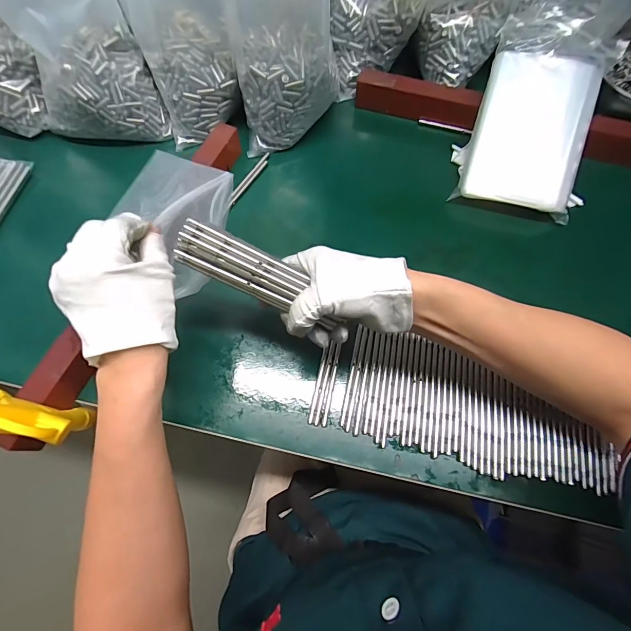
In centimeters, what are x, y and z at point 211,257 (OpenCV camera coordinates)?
(-7.7, -4.3, 25.7)

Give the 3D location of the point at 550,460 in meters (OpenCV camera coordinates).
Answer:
(0.206, 0.127, 0.305)

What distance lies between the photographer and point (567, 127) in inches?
14.85

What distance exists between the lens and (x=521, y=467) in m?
0.305

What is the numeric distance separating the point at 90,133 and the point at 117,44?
112mm

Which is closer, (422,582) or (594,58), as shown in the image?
(422,582)

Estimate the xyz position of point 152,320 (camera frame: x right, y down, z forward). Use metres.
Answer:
(-0.114, 0.004, 0.244)

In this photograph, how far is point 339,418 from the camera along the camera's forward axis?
1.086ft

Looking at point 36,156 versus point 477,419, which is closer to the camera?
point 477,419

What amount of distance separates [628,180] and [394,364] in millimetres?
407

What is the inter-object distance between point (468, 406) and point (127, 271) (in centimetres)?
30.8

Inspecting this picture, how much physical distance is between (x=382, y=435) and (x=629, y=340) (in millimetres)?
198

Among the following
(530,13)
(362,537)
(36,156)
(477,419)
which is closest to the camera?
(477,419)

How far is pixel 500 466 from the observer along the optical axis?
1.002 feet

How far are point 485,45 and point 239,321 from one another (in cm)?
46.6

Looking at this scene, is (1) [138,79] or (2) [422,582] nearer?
(2) [422,582]

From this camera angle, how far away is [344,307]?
0.238m

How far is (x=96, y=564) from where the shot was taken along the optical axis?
23.3 cm

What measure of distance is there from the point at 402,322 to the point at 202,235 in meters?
0.158

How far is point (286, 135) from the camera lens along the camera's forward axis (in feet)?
1.430

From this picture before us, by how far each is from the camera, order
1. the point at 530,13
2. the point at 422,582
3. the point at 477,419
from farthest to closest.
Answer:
the point at 530,13 > the point at 477,419 > the point at 422,582

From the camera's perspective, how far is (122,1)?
1.248 ft

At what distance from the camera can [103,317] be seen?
23.0 centimetres
